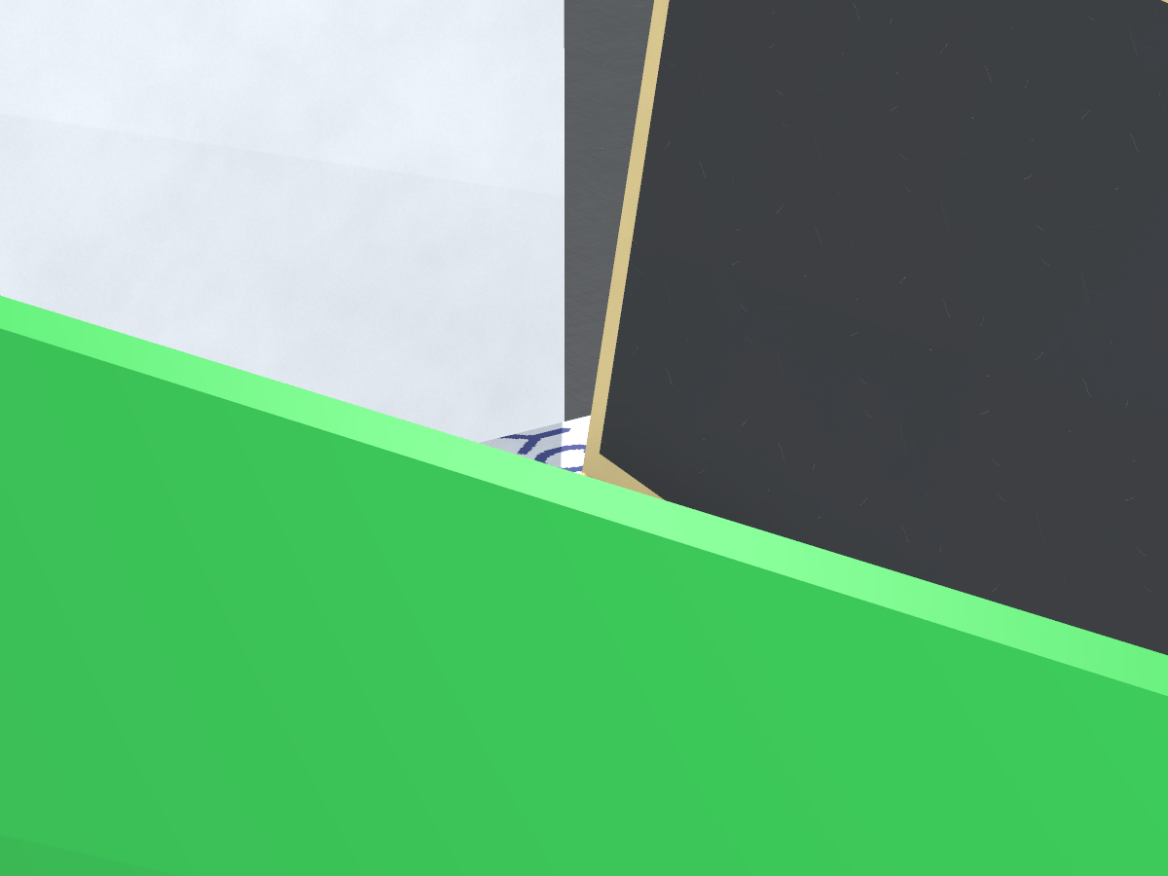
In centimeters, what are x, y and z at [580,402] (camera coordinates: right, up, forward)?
(-0.3, 3.4, 373.1)

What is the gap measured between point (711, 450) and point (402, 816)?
437 mm

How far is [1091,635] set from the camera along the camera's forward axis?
617mm

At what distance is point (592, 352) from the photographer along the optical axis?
12.630ft

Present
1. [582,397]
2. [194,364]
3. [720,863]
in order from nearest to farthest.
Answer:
[720,863]
[194,364]
[582,397]

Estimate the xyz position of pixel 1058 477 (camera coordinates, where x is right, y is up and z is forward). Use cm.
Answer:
(12.0, -1.0, 99.4)

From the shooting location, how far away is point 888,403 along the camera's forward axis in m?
1.059

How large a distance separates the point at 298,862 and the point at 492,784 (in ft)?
0.186

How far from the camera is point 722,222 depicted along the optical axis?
112.9 centimetres

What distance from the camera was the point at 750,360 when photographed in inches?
44.03

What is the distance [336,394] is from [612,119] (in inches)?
129.04

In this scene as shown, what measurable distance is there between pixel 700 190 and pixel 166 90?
0.174 metres

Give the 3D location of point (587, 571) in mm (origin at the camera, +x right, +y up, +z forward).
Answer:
(1, -23, 665)

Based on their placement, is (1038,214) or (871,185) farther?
(871,185)

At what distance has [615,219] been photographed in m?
4.208

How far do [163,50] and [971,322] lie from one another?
0.296m

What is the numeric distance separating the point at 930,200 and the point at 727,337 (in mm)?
108

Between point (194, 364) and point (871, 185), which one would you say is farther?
point (871, 185)

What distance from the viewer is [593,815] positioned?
2.236 feet

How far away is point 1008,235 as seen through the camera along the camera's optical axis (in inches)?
39.74

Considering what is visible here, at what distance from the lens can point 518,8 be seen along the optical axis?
1.258 meters

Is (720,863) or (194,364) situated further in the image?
(194,364)

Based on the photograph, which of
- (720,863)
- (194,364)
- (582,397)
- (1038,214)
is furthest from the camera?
(582,397)
